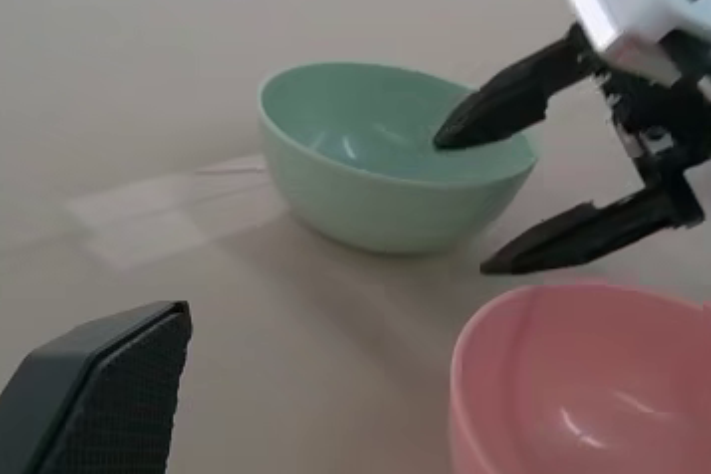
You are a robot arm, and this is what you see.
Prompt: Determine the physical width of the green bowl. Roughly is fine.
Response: About 5 in.

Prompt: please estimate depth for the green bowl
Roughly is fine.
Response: About 16 in.

